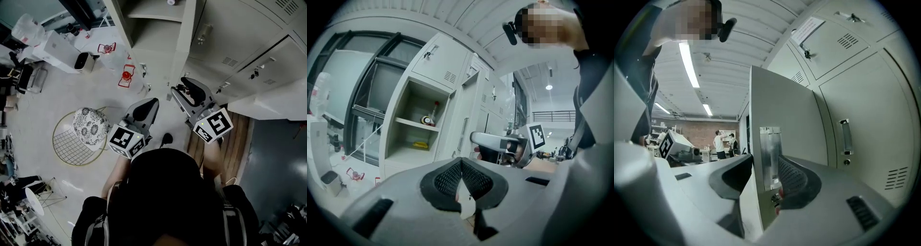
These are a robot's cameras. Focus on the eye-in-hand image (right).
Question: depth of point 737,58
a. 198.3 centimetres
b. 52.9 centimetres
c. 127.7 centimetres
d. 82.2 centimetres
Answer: c

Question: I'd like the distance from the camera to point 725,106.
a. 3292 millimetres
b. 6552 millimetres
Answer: a

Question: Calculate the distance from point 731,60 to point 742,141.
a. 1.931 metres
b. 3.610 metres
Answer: b

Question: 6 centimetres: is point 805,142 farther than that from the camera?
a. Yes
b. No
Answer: a

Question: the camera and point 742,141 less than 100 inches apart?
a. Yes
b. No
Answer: b

